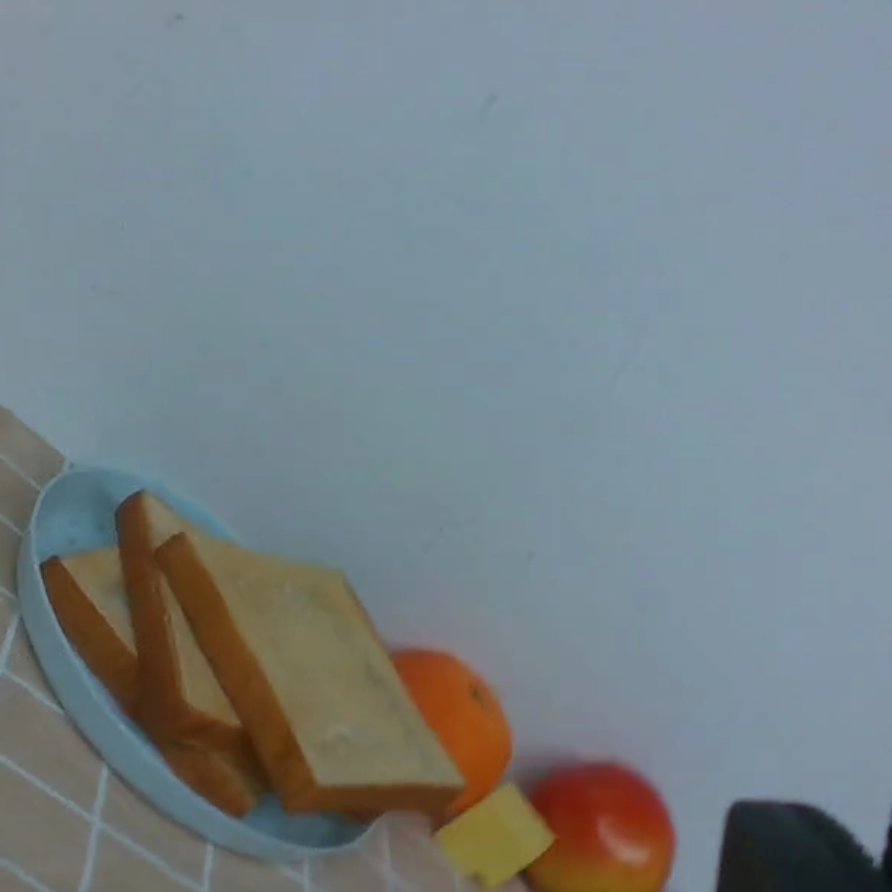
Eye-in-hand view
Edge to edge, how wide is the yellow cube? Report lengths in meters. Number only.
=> 0.045
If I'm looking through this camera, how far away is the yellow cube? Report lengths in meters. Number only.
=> 0.608
